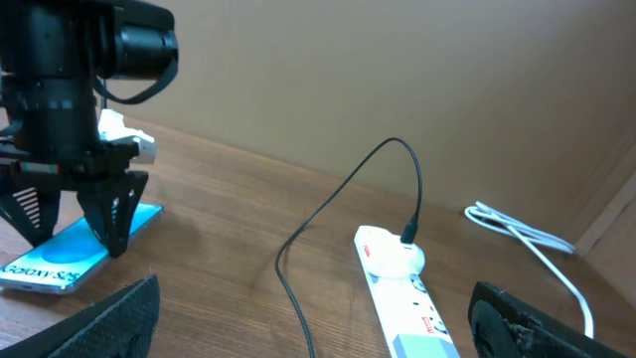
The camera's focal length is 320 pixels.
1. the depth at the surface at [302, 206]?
51.2 cm
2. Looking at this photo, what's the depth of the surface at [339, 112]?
60.2 cm
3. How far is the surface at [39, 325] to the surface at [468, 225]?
63.3 cm
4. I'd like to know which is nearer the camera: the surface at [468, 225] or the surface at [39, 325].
The surface at [39, 325]
